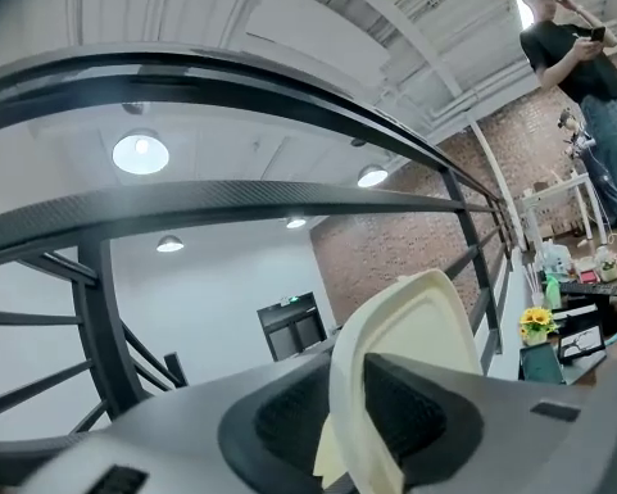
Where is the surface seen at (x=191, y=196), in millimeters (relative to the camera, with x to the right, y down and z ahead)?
(-113, -48, 176)

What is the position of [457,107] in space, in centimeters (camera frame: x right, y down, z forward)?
(257.8, -263.8, 243.6)

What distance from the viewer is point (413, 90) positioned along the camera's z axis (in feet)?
7.88

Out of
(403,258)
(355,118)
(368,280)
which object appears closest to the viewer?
(355,118)

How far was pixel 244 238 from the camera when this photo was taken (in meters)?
5.64

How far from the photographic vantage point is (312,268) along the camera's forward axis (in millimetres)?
6674

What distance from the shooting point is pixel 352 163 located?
451.8 cm

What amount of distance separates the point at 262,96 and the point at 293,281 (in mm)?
6111

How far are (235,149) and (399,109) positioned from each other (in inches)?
118.81

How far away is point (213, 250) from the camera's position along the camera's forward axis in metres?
5.06

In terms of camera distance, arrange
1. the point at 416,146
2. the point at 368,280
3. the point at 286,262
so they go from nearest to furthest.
the point at 416,146, the point at 368,280, the point at 286,262

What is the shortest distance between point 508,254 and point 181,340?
610.9 cm

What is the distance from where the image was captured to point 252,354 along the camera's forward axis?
16.075 feet

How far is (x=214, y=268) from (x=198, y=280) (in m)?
0.52

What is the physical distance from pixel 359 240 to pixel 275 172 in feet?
9.49

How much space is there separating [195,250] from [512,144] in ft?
23.84

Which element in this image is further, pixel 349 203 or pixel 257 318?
pixel 257 318

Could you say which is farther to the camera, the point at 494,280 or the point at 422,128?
the point at 422,128

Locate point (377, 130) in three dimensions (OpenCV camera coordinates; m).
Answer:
(0.150, -0.273, 0.389)

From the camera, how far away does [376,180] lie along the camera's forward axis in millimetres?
3250

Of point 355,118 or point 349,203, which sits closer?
point 349,203

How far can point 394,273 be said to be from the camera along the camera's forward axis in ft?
14.86

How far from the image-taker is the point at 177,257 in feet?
14.71
